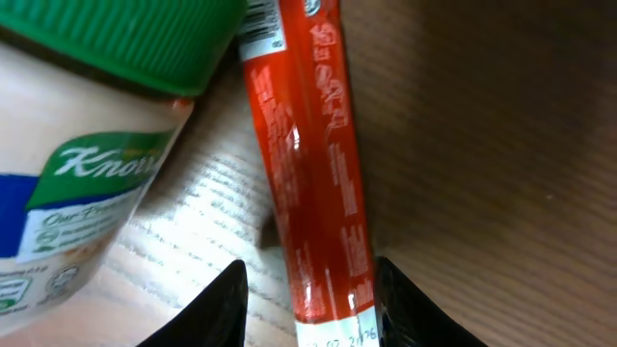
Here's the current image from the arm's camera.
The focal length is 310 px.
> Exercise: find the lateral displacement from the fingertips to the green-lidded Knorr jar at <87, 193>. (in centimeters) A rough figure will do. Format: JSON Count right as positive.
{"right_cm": -4}
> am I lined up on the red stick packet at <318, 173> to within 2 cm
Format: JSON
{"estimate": false}
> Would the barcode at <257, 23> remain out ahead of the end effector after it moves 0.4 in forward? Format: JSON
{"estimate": true}
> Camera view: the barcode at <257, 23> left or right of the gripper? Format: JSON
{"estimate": "left"}
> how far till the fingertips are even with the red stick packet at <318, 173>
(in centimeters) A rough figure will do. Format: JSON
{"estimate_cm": 1}
